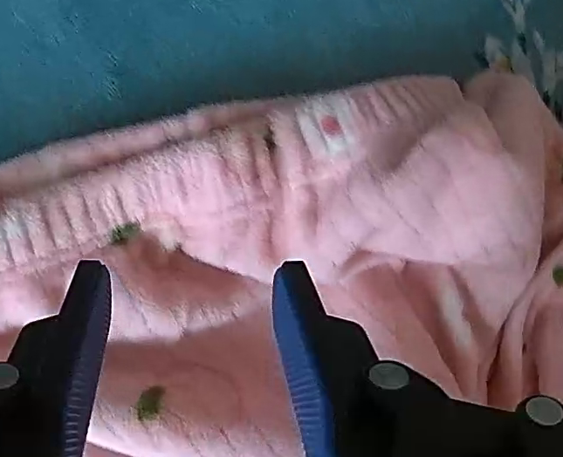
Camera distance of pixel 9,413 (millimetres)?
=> 72 millimetres.
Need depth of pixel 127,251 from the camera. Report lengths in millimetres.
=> 210 millimetres.
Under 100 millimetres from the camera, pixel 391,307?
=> No.
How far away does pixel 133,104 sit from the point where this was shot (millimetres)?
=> 211 millimetres.
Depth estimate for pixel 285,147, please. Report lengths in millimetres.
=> 207 millimetres.
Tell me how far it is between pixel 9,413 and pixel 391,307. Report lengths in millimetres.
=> 202 millimetres.
